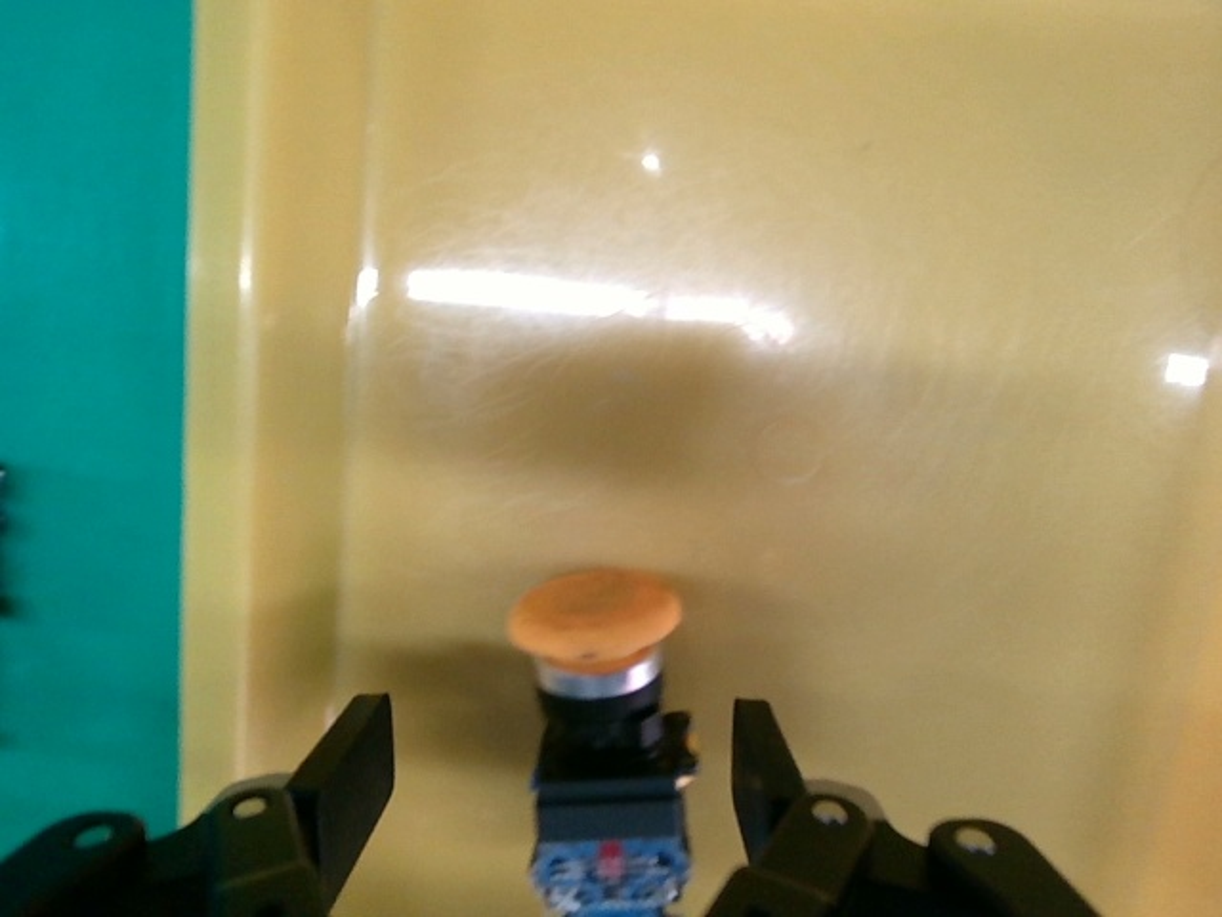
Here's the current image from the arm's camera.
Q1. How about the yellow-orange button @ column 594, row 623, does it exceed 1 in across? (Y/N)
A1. Y.

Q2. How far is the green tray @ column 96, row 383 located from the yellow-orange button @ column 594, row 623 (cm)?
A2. 13.7 cm.

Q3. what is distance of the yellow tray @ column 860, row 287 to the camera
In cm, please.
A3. 17.4 cm.

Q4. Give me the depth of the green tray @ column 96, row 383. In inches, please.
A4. 7.1 in.

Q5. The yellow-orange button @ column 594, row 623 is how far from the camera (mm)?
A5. 161 mm.

